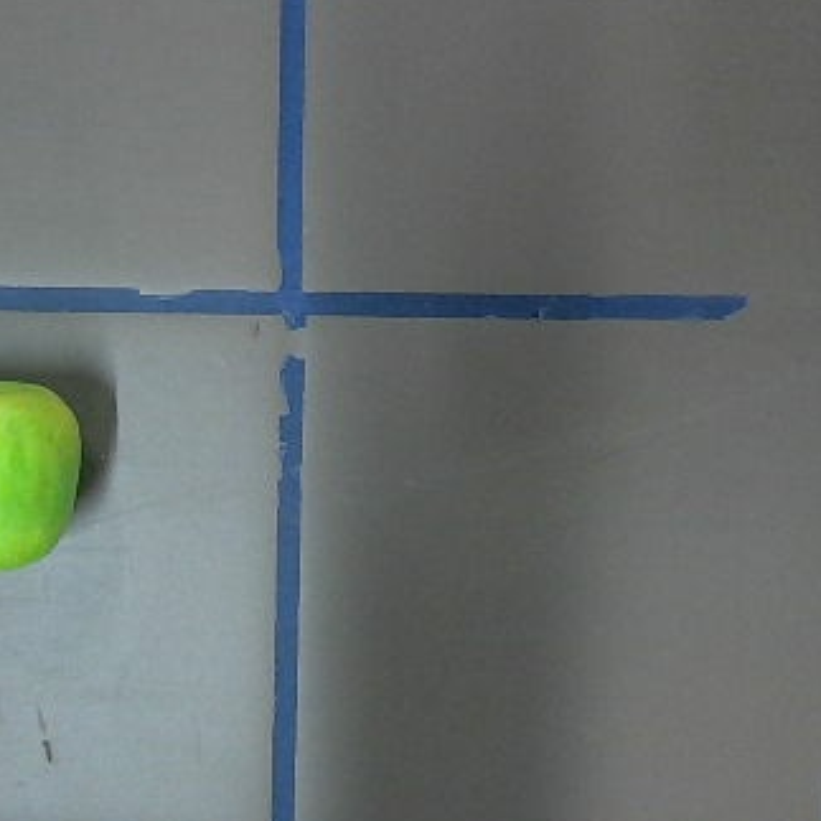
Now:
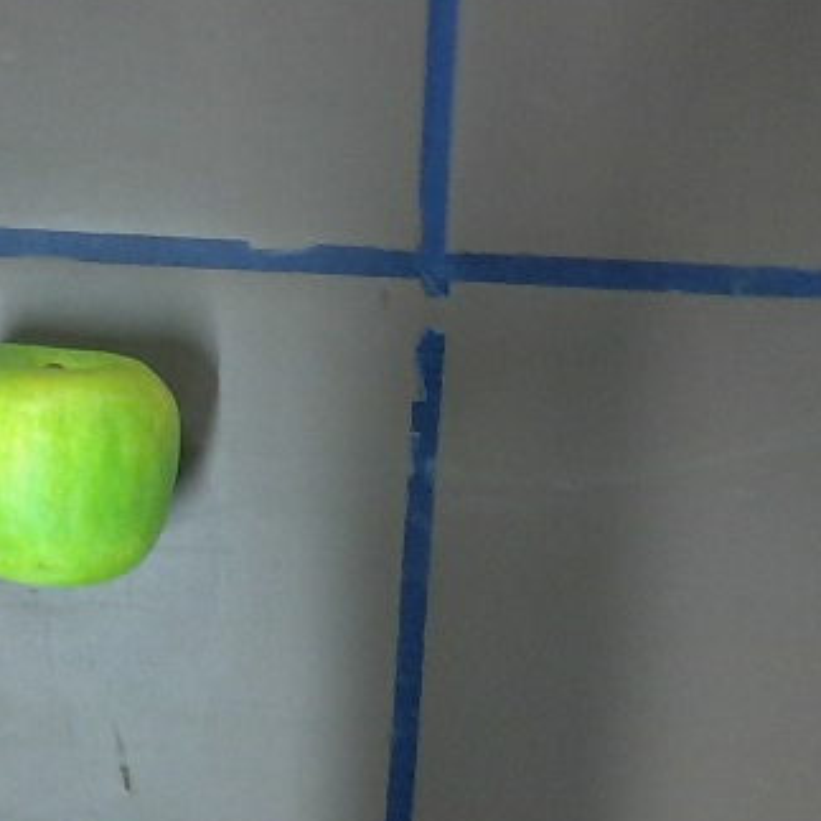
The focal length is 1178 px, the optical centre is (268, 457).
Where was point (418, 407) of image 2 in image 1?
[284, 421]
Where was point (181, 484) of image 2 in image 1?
[87, 491]
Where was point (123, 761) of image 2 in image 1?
[44, 736]
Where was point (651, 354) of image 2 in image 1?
[472, 370]
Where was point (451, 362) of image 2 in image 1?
[311, 382]
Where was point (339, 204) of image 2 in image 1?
[209, 256]
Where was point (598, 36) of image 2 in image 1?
[411, 115]
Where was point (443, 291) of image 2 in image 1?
[301, 324]
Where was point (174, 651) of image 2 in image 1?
[87, 638]
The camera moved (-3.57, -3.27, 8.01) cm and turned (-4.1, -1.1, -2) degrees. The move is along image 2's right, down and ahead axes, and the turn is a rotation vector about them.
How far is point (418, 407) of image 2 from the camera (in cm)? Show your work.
Same point in image 1: (284, 421)
Lens distortion: small
Without the rotation = (284, 421) rotated by (4.1, 1.1, 2) degrees = (309, 337)
Shift in x = 309 - 418 = -109 px
Pixels from centre = 309 - 268 = 41 px
Depth = (focal length * move right - pixels from centre * move ahead) / shift = (1178 * (-3.57) - 41 * 8.01) / (-109) = (-4205.46 - 328.41) / (-109) = -4533.87 / (-109) = 41.6 cm
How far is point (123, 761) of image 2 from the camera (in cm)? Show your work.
Same point in image 1: (44, 736)
Lens distortion: small
Without the rotation = (44, 736) rotated by (4.1, 1.1, 2) degrees = (62, 640)
Shift in y = 640 - 761 = -121 px
Pixels from centre = 640 - 457 = 183 px
Depth = (focal length * move down - pixels from centre * move ahead) / shift = (1178 * (-3.27) - 183 * 8.01) / (-121) = (-3852.06 - 1465.83) / (-121) = -5317.89 / (-121) = 43.9 cm
